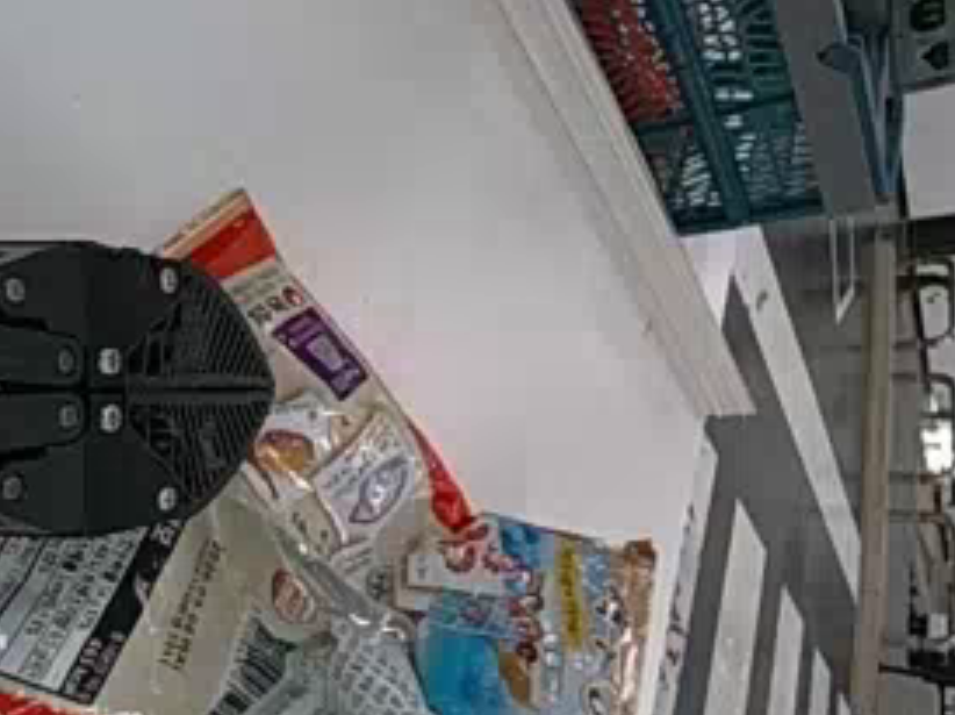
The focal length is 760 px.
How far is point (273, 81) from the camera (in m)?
0.269
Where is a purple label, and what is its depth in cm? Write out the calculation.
Location: (322, 350)
Edges: (290, 318), (356, 384)
Span in pixels = sqrt((356 - 290)**2 + (384 - 318)**2) = 93 px
True span ~ 3.5 cm
Distance = focal length * true span / span in pixels = 760 * 3.5 / 93 = 28.6 cm
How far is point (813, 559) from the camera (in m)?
4.612
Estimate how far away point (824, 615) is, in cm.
481.7
